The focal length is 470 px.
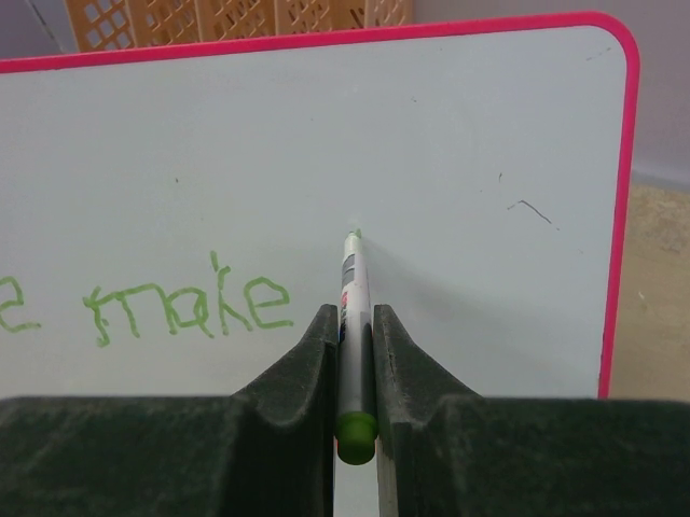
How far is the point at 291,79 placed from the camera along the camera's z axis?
8.29 inches

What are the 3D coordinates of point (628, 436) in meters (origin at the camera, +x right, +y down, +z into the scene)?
(0.020, 0.013, 0.032)

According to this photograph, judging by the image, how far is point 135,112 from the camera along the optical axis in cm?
21.8

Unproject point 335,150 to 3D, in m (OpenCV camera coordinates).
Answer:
(-0.004, -0.050, 0.217)

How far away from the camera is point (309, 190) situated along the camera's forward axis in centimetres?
22.2

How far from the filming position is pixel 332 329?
0.12 metres

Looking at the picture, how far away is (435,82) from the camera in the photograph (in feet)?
0.68

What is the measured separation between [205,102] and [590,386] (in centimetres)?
24.0

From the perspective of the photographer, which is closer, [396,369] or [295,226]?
[396,369]

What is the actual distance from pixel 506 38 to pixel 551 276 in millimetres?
112

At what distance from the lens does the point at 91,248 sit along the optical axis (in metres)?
0.24

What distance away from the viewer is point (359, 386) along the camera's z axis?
10.3cm

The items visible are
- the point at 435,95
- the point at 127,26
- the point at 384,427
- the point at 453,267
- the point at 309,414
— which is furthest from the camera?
the point at 127,26

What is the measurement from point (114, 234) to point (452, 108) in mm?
172

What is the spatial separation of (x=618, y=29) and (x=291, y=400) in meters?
0.22

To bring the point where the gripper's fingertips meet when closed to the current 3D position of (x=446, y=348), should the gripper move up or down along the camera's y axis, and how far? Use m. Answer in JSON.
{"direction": "down", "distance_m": 0.029}

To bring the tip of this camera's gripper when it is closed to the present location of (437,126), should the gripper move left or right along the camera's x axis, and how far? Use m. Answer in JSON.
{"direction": "right", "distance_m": 0.038}

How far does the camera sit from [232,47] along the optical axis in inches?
8.23

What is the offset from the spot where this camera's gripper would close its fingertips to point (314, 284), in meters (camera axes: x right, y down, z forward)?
(-0.019, -0.005, 0.086)

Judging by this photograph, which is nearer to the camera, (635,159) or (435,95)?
(435,95)

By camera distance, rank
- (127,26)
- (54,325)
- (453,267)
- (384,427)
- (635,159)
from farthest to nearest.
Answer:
(127,26), (635,159), (54,325), (453,267), (384,427)

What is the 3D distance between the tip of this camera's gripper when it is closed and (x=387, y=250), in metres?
0.08

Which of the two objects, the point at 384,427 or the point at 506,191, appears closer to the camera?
the point at 384,427

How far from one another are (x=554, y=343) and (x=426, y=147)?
12.1 centimetres

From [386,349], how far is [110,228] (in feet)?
0.60

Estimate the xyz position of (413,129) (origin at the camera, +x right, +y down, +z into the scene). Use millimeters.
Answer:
(31, -58, 213)

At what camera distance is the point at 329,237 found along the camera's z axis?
0.747 ft
